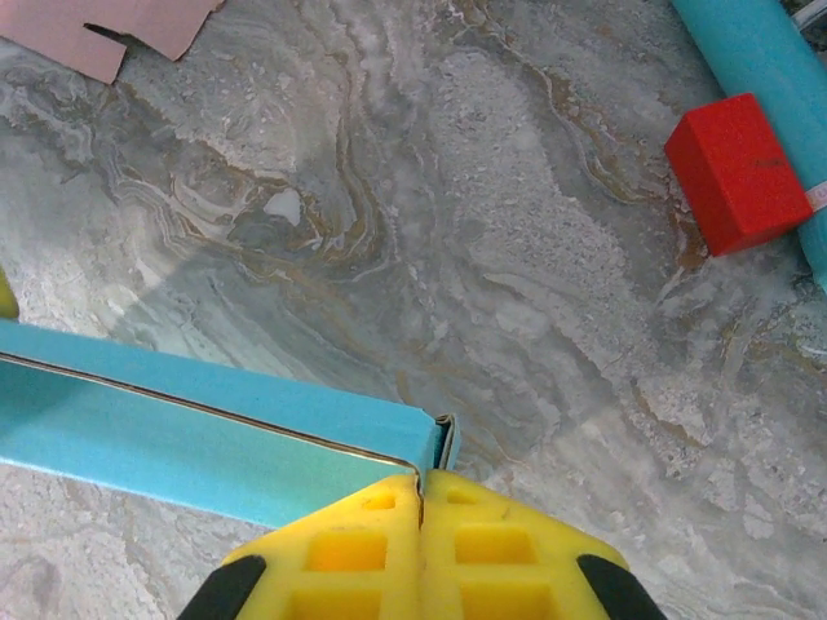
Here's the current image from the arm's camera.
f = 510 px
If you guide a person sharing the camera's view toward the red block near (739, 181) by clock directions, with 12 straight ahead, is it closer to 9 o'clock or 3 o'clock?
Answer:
3 o'clock
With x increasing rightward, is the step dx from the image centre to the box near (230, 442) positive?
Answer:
no
